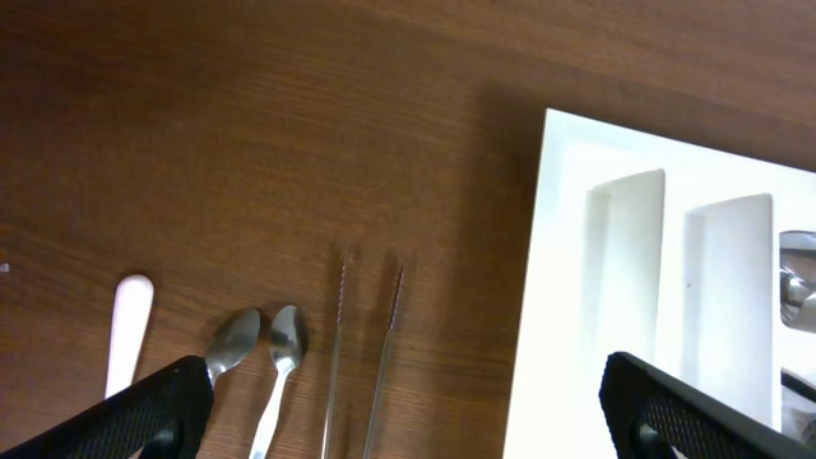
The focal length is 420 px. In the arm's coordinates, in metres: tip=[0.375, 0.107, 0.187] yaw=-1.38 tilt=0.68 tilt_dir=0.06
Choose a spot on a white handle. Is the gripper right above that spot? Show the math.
White handle: pixel (134, 291)
Spot straight below the gripper: (376, 340)
Gap right in the picture ≈ -0.161 m
Gap up in the picture ≈ 0.030 m
Picture right, in the arm's axes = (cos(yaw), sin(yaw)) = (cos(-1.38), sin(-1.38)) = (0.190, -0.982)
Picture up, in the arm's axes = (-sin(yaw), cos(yaw)) = (0.982, 0.190)
Move = gap right × picture right + gap up × picture up = -0.161 × (0.190, -0.982) + 0.030 × (0.982, 0.190) = (-0.001, 0.164) m
Goal = tip + move = (0.375, 0.107) + (-0.001, 0.164) = (0.374, 0.271) m
Distance to move = √((-0.001)² + 0.164²) = 0.164 m
Lined up (within 0.02 m)? 0.164 ≥ 0.02, so no
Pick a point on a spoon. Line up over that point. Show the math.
Spoon: pixel (231, 348)
Spot straight below the gripper: (376, 340)
Gap right in the picture ≈ -0.094 m
Gap up in the picture ≈ -0.005 m
Picture right, in the arm's axes = (cos(yaw), sin(yaw)) = (cos(-1.38), sin(-1.38)) = (0.190, -0.982)
Picture up, in the arm's axes = (-sin(yaw), cos(yaw)) = (0.982, 0.190)
Move = gap right × picture right + gap up × picture up = -0.094 × (0.190, -0.982) + (-0.005) × (0.982, 0.190) = (-0.023, 0.091) m
Goal = tip + move = (0.375, 0.107) + (-0.023, 0.091) = (0.352, 0.198) m
Distance to move = √((-0.023)² + 0.091²) = 0.094 m
Lined up before moving (within 0.02 m)? 0.094 ≥ 0.02, so no
